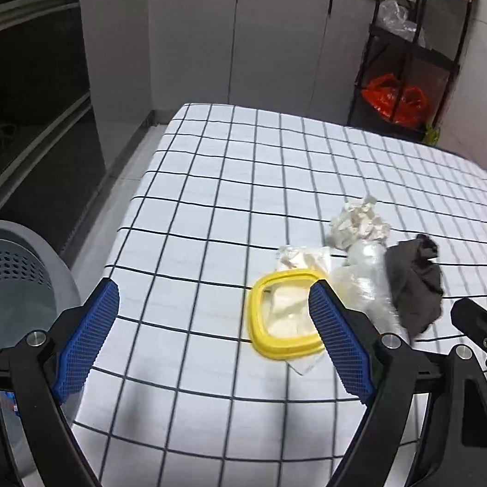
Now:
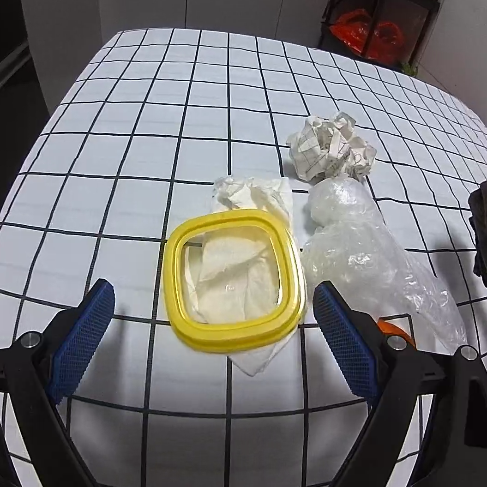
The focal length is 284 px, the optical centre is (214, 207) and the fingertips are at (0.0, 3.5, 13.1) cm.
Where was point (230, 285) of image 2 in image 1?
[290, 316]
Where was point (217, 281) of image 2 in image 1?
[282, 314]
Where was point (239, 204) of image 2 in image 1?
[296, 264]
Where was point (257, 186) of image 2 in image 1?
[308, 253]
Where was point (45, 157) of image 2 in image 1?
[144, 217]
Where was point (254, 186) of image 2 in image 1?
[306, 253]
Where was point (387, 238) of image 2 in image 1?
[384, 277]
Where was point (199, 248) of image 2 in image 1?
[269, 292]
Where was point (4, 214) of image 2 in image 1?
[115, 259]
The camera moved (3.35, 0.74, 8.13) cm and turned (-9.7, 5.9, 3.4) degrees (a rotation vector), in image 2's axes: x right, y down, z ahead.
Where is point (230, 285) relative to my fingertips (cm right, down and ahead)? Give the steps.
In image 1: (290, 316)
Lens distortion: too large to triangulate
Depth: about 13.7 cm
Right of the camera = (x - centre x) * depth / focal length = (230 - 214) * 13.7 / 284 = 0.8 cm
Down from the camera = (y - centre y) * depth / focal length = (285 - 207) * 13.7 / 284 = 3.8 cm
From the fingertips = (right, down, depth) - fingertips = (0.8, 3.8, 13.7) - (0.0, 3.5, 13.1) = (0.8, 0.3, 0.6) cm
Between the fingers? maybe
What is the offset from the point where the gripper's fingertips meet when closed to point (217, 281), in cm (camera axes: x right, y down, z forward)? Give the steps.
In image 1: (282, 314)
Lens distortion: too large to triangulate
Depth: about 13.7 cm
Right of the camera = (x - centre x) * depth / focal length = (217 - 214) * 13.7 / 284 = 0.1 cm
Down from the camera = (y - centre y) * depth / focal length = (281 - 207) * 13.7 / 284 = 3.6 cm
From the fingertips = (right, down, depth) - fingertips = (0.1, 3.6, 13.7) - (0.0, 3.5, 13.1) = (0.1, 0.1, 0.6) cm
Between the fingers? maybe
